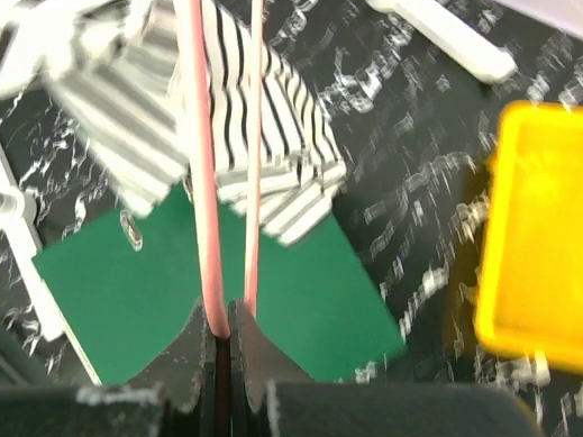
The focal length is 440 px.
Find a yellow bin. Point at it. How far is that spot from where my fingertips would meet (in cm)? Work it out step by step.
Where the fingertips would meet: at (223, 306), depth ~ 14.9 cm
Yellow bin: at (530, 306), depth ~ 45.4 cm
Ahead = object depth - fingertip depth = 45.4 - 14.9 = 30.5 cm
Right of the fingertips ~ 31.6 cm
Down from the fingertips ~ 4.1 cm
Straight-line distance = sqrt(ahead**2 + right**2 + down**2) = sqrt(30.5**2 + 31.6**2 + 4.1**2) = 44.1 cm
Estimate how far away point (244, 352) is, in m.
0.10
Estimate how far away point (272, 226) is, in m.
0.45
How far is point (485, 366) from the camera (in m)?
0.45
